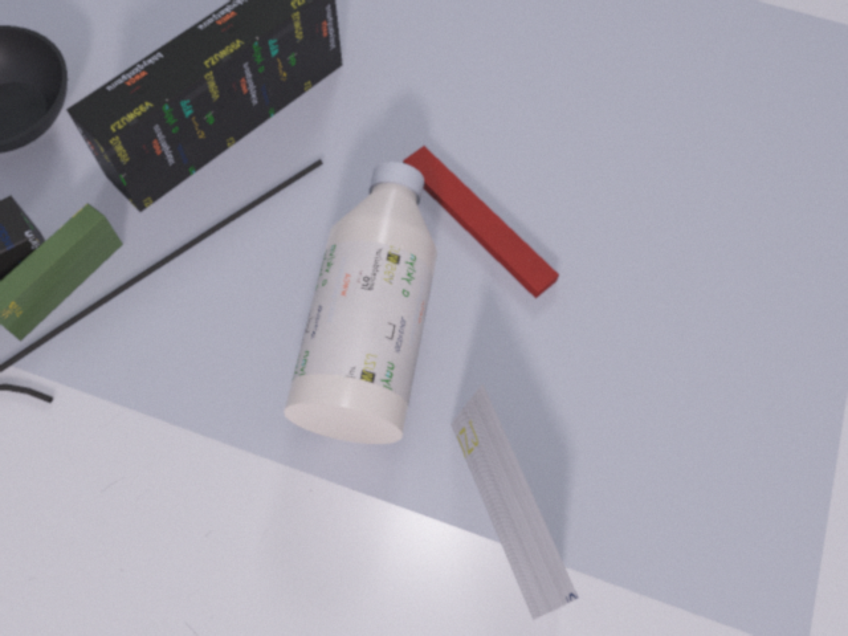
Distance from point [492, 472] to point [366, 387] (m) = 0.08
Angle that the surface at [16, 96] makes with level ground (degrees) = 0
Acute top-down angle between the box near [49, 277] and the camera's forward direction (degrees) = 36
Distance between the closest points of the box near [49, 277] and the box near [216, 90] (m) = 0.02
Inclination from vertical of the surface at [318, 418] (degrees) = 0
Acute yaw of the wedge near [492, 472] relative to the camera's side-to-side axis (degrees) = 68
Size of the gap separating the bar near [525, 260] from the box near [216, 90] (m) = 0.09
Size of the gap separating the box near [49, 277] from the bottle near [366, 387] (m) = 0.13
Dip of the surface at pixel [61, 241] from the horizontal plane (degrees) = 1
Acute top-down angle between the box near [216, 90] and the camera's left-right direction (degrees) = 44
